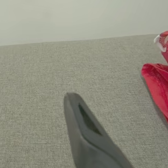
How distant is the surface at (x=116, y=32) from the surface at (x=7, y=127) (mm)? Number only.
463
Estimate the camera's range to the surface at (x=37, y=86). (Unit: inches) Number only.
12.1
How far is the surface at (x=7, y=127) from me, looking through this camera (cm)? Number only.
24.4
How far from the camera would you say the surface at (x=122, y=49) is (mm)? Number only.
419
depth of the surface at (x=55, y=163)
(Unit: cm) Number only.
21.6
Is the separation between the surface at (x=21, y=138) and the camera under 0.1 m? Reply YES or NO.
NO
